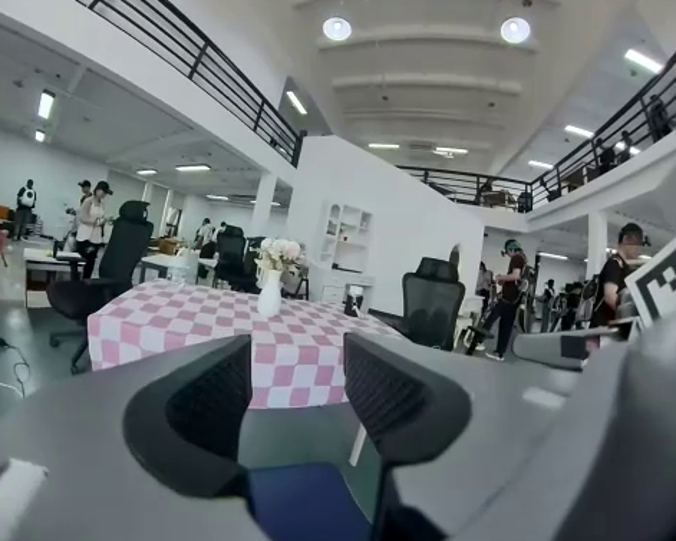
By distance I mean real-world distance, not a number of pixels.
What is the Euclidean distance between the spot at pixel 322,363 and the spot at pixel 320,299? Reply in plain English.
2.69 m or so.
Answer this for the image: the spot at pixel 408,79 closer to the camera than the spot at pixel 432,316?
no
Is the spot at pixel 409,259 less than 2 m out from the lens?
no
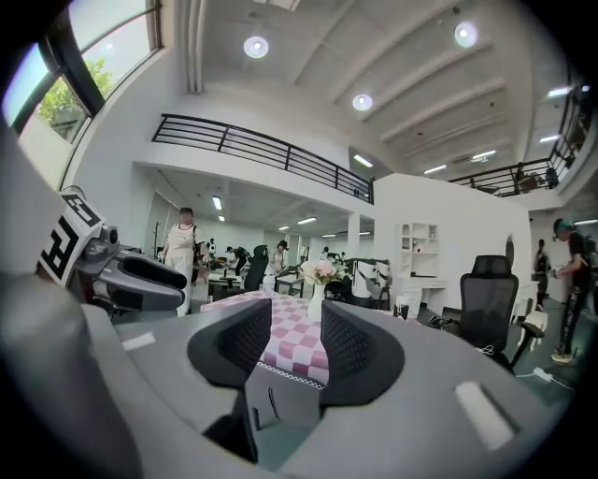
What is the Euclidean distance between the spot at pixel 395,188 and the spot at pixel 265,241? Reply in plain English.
5.67 m or so.
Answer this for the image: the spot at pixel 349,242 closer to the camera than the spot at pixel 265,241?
yes
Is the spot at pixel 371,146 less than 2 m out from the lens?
no
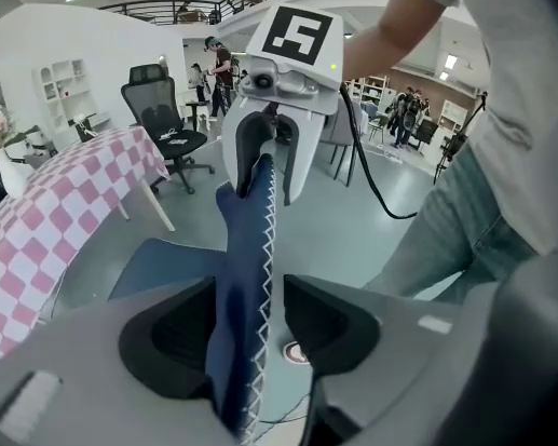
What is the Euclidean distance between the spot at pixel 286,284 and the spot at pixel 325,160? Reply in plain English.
2.09 m or so.
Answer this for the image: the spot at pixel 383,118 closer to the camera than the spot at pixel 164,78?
no
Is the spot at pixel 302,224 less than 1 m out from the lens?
no
